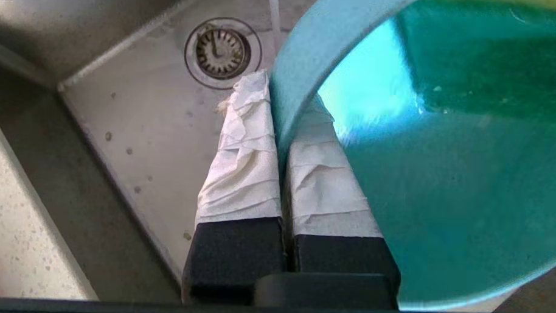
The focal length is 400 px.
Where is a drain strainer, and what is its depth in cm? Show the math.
Pixel: (223, 52)
Endpoints: (190, 74), (252, 30)
Size in the image = sqrt((252 - 190)^2 + (74 - 30)^2) = 76 px
True size ≈ 11.4 cm
Depth = focal length * true size / size in the image = 400 * 11.4 / 76 = 60.0 cm
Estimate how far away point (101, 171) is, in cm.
54.3
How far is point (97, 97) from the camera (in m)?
0.582
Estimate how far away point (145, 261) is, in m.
0.472
